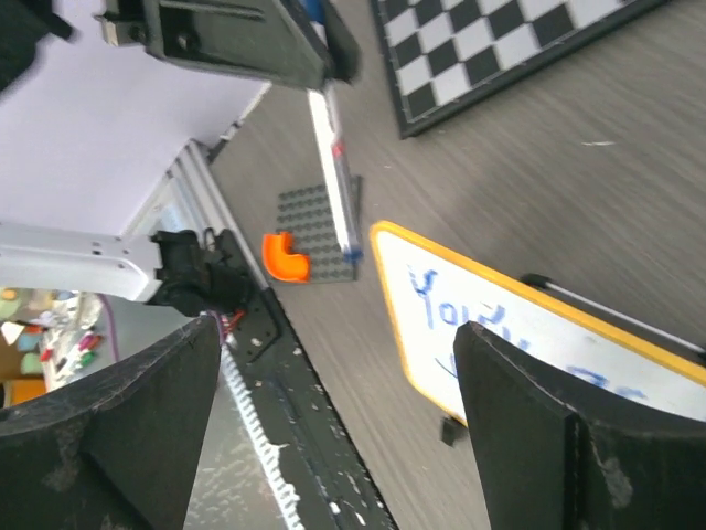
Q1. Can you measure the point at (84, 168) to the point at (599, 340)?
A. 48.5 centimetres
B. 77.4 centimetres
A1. B

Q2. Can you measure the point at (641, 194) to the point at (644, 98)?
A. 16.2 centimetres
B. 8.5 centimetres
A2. B

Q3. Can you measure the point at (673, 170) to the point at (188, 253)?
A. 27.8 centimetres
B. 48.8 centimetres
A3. B

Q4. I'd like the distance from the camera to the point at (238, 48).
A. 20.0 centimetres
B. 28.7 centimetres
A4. A

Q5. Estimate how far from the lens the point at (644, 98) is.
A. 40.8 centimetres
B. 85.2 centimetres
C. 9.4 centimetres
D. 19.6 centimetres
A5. A

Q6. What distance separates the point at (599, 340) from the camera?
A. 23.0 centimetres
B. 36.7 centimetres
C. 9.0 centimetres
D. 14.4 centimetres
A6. A

